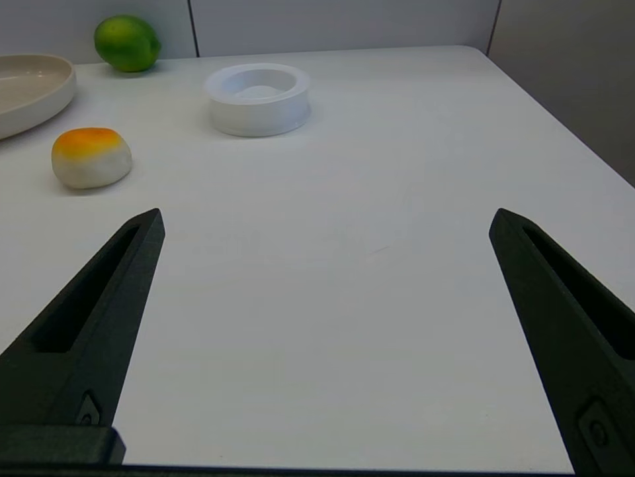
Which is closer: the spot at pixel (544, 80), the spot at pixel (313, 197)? the spot at pixel (313, 197)
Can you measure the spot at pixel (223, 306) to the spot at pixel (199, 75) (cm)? roughly 40.0cm
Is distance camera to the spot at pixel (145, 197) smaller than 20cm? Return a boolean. false
